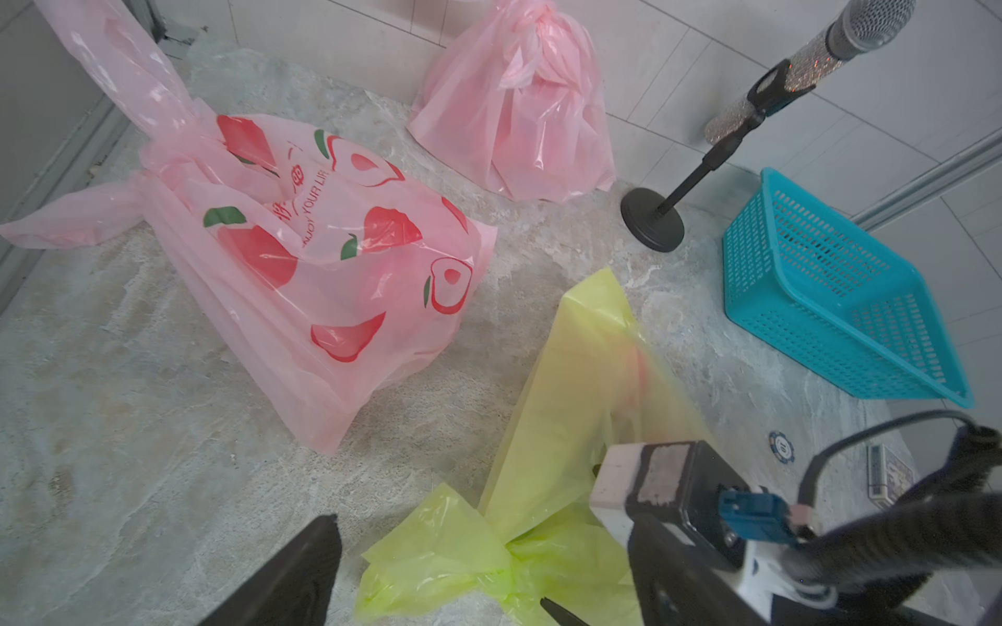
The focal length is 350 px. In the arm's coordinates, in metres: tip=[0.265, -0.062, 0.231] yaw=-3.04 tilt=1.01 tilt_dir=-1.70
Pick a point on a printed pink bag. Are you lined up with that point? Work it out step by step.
Printed pink bag: pixel (325, 260)
Spot straight below the gripper: (394, 528)
Error right in the picture: about -0.078 m
Error up in the picture: about 0.159 m
Picture right, in the arm's axes = (cos(yaw), sin(yaw)) = (cos(-3.04), sin(-3.04)) = (-0.995, -0.101)
Picture up, in the arm's axes = (-sin(yaw), cos(yaw)) = (0.101, -0.995)
Move = error right * picture right + error up * picture up = -0.078 * (-0.995, -0.101) + 0.159 * (0.101, -0.995) = (0.094, -0.150) m
Goal = tip + move = (0.265, -0.062) + (0.094, -0.150) = (0.359, -0.212) m
Length of the move = sqrt(0.094^2 + (-0.150)^2) = 0.177 m
Lined up (within 0.02 m)? 0.177 >= 0.02, so no
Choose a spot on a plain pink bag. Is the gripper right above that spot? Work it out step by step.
Plain pink bag: pixel (521, 107)
Spot straight below the gripper: (394, 528)
Error right in the picture: about 0.072 m
Error up in the picture: about 0.364 m
Picture right, in the arm's axes = (cos(yaw), sin(yaw)) = (cos(-3.04), sin(-3.04)) = (-0.995, -0.101)
Picture up, in the arm's axes = (-sin(yaw), cos(yaw)) = (0.101, -0.995)
Move = error right * picture right + error up * picture up = 0.072 * (-0.995, -0.101) + 0.364 * (0.101, -0.995) = (-0.035, -0.369) m
Goal = tip + move = (0.265, -0.062) + (-0.035, -0.369) = (0.230, -0.431) m
Length of the move = sqrt((-0.035)^2 + (-0.369)^2) = 0.371 m
Lined up (within 0.02 m)? 0.371 >= 0.02, so no
